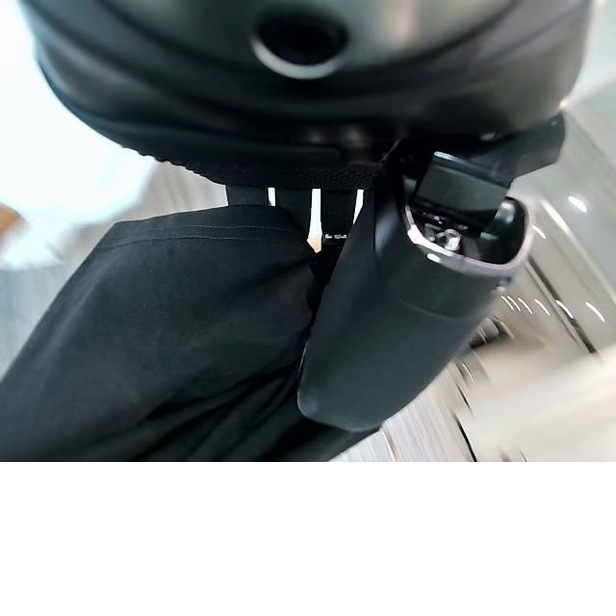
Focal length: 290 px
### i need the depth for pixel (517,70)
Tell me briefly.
The depth is 4.6 centimeters.

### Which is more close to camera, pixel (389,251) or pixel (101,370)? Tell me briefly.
Pixel (389,251) is in front.

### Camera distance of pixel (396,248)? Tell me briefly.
6.1 centimeters or so.

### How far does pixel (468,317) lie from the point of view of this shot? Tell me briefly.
6.6 centimeters from the camera.

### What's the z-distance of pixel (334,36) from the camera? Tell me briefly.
Estimated at 4.2 centimeters.

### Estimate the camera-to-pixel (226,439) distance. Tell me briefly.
9.5 centimeters.

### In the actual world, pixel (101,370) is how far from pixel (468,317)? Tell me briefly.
Looks like 10.8 centimeters.

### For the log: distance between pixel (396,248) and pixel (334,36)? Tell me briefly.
roughly 3.9 centimeters

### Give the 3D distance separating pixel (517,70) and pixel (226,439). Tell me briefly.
I'd say 12.1 centimeters.

